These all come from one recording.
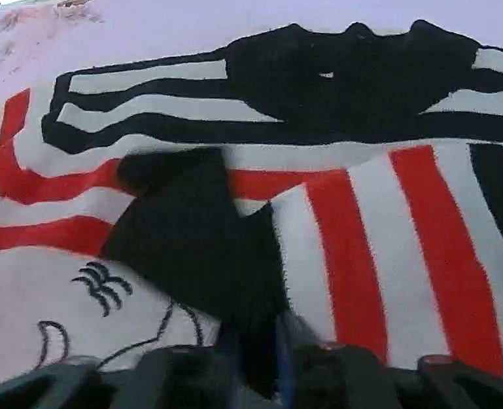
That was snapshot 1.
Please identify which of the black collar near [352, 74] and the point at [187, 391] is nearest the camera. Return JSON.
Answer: {"value": "point at [187, 391]"}
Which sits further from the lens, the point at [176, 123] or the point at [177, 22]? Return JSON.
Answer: {"value": "point at [177, 22]"}
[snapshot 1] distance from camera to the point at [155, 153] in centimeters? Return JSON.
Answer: {"value_cm": 23.9}
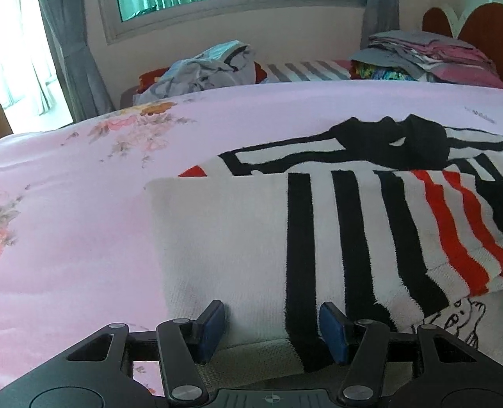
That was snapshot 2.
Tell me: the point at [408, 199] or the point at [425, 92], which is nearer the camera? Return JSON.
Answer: {"value": "point at [408, 199]"}
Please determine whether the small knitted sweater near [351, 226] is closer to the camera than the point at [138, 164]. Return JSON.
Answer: {"value": true}
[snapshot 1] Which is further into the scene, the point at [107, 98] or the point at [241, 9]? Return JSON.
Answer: {"value": "point at [241, 9]"}
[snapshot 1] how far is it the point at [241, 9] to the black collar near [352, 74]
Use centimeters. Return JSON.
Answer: {"value_cm": 15.1}
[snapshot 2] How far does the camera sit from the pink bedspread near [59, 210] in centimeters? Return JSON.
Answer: {"value_cm": 26.2}
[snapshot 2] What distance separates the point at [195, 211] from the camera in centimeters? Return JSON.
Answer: {"value_cm": 21.6}
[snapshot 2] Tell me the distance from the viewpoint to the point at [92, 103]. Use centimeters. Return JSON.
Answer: {"value_cm": 149.1}
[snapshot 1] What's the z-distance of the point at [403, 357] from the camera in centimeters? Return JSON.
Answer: {"value_cm": 13.7}
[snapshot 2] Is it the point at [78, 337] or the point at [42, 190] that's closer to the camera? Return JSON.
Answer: {"value": "point at [78, 337]"}
